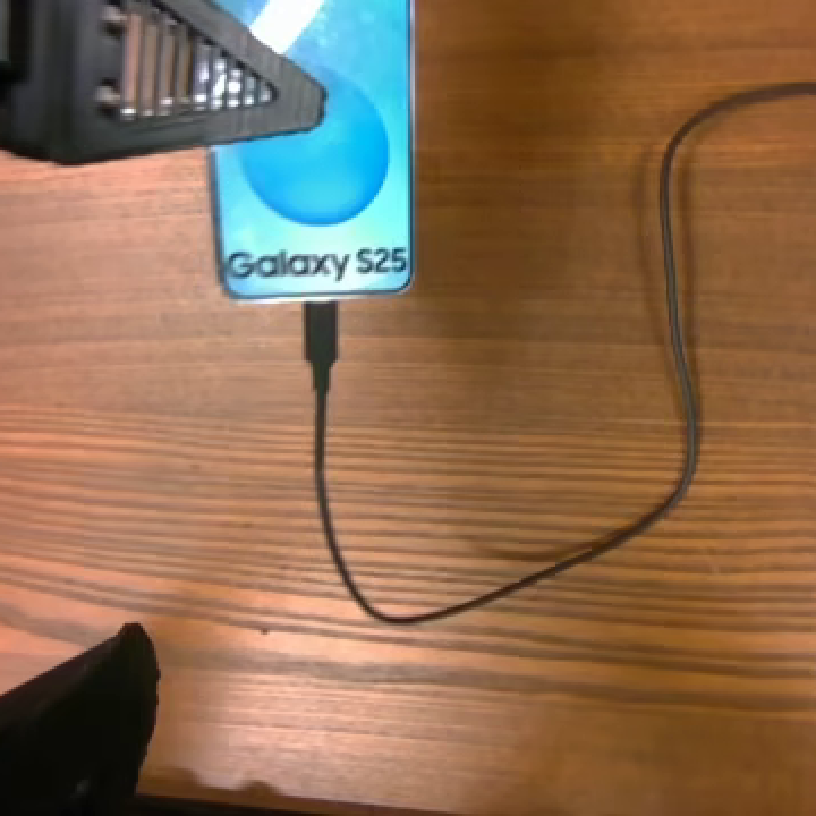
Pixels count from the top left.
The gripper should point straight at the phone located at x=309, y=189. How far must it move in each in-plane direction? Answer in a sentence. The offset is 7.2 cm to the left and 3.4 cm up.
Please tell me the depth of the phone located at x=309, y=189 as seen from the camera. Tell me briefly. Somewhere near 25.5 cm.
